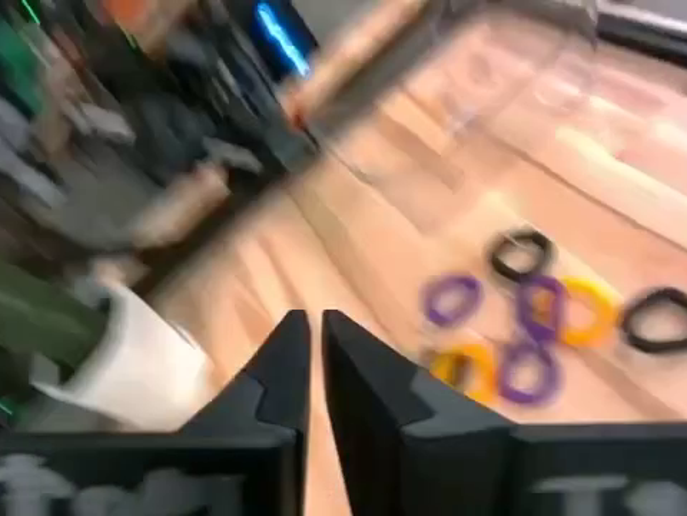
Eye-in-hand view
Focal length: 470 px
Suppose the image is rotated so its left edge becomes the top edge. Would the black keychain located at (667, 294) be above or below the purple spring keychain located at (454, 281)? below
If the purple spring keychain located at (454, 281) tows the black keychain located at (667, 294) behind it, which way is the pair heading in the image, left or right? left
